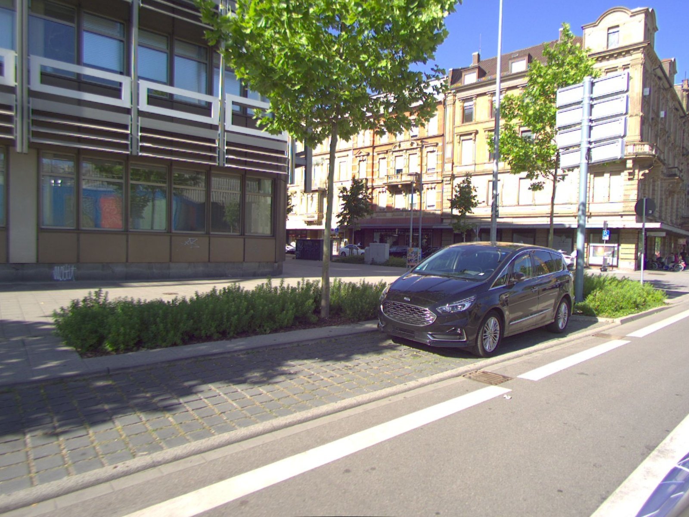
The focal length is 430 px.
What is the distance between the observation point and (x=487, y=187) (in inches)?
1556

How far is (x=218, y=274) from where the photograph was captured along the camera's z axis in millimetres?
14669

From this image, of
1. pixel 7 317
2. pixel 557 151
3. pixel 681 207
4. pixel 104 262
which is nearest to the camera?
pixel 7 317

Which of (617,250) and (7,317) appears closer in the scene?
(7,317)

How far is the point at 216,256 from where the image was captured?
14.6m

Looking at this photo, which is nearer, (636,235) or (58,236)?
(58,236)

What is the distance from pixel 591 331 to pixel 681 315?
3.96 meters

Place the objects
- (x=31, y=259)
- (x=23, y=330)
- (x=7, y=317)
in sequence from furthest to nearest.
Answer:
(x=31, y=259) > (x=7, y=317) > (x=23, y=330)

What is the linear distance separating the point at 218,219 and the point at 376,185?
29849 millimetres

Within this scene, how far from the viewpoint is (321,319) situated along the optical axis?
8.02 meters

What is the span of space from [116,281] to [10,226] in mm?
2874

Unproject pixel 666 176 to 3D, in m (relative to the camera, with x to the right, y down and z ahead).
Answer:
(30.04, -7.37, 39.70)

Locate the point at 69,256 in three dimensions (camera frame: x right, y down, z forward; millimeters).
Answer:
(-7756, -61, 12087)

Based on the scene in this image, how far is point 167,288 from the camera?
1129cm

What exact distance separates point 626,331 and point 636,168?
2902cm

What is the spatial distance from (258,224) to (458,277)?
408 inches

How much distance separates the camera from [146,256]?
1330 centimetres

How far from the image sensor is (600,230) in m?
33.3

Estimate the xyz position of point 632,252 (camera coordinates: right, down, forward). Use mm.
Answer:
(21599, -450, 31945)

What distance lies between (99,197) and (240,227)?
6.75 metres

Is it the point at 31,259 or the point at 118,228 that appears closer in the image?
the point at 31,259

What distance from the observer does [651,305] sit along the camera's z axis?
11.4m

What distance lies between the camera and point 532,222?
35.0m
